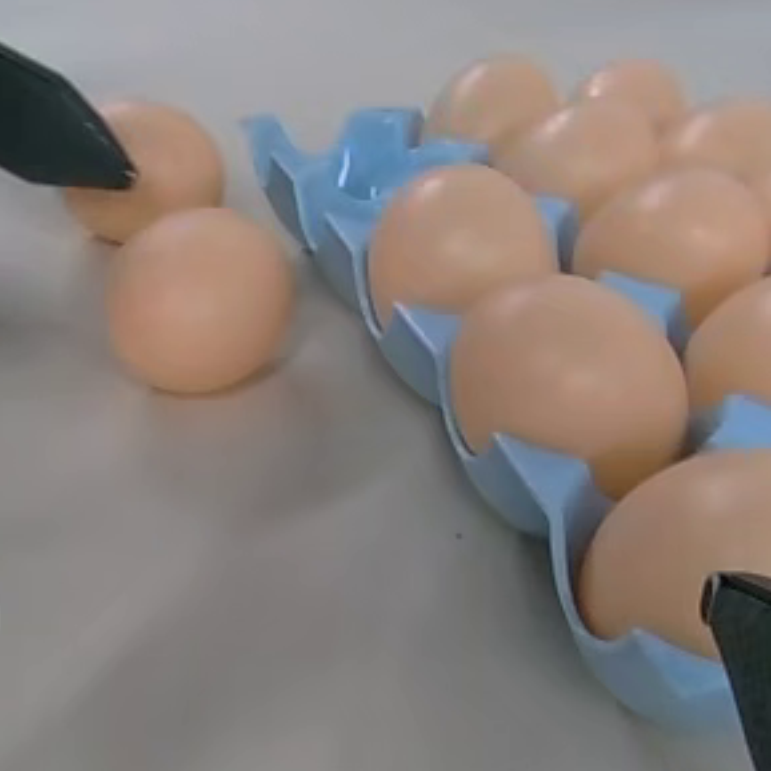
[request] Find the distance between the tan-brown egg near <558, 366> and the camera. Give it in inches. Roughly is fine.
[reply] 7
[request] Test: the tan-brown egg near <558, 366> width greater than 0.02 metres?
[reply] yes
